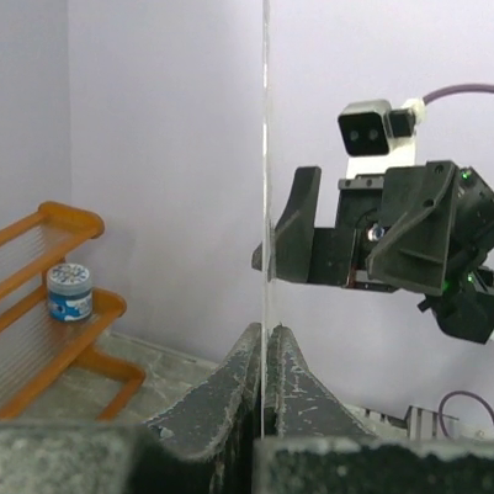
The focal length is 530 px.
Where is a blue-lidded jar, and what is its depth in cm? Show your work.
Pixel: (67, 275)
Opposite edges: (69, 264), (69, 320)
Apparent size = 320 − 264 = 56 px
Actual size ≈ 8.7 cm
Distance from the camera = focal length × actual size ÷ apparent size = 530 × 8.7 ÷ 56 = 82.3 cm
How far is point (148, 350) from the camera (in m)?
1.033
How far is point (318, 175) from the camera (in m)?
0.462
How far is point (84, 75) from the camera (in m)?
0.879
